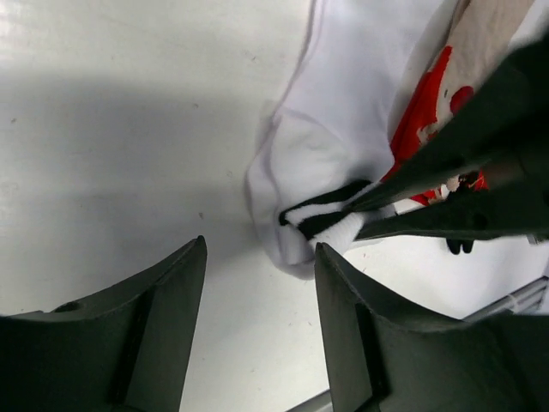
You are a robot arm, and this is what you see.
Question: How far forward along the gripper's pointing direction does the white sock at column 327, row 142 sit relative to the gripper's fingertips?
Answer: Something like 7.0 cm.

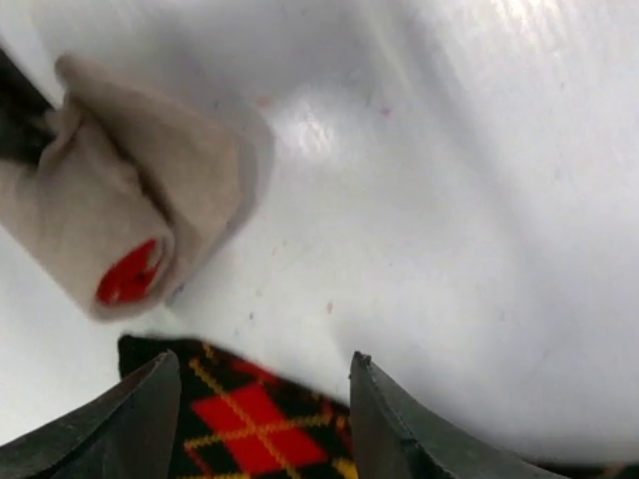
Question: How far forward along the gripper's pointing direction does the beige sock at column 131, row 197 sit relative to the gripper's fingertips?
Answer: Something like 6.5 cm.

